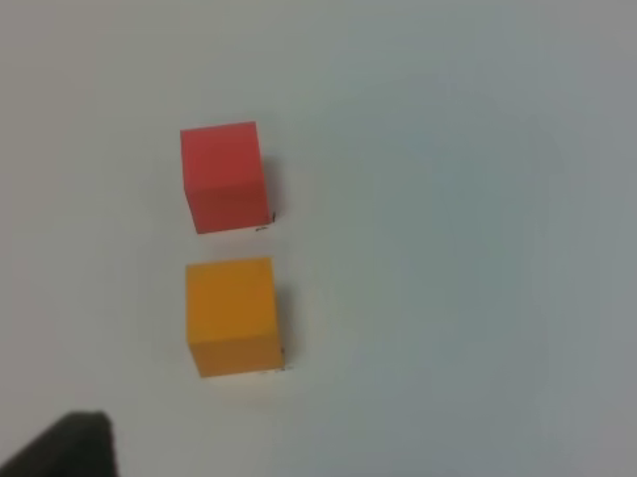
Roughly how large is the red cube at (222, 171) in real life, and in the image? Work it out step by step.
Physical size ≈ 5.4 cm
Edges: (216, 127), (230, 228)
Size in pixels = √((230 - 216)² + (228 - 127)²) = 102 px
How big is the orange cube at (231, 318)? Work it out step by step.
Physical size ≈ 5.3 cm
Edges: (225, 261), (238, 372)
Size in pixels = √((238 - 225)² + (372 - 261)²) = 112 px
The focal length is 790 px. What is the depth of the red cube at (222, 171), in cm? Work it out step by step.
Depth = focal length · physical size / size in pixels = 790 · 5.4 / 102 = 41.8 cm
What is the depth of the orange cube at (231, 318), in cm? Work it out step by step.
Depth = focal length · physical size / size in pixels = 790 · 5.3 / 112 = 37.4 cm
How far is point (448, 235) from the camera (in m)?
0.42
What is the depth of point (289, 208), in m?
0.44
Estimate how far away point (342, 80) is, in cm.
49.0
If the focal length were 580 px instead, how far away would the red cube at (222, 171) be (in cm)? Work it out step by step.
Depth = focal length · physical size / size in pixels = 580 · 5.4 / 102 = 30.7 cm
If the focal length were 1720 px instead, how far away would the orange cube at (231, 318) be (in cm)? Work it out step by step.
Depth = focal length · physical size / size in pixels = 1720 · 5.3 / 112 = 81.4 cm
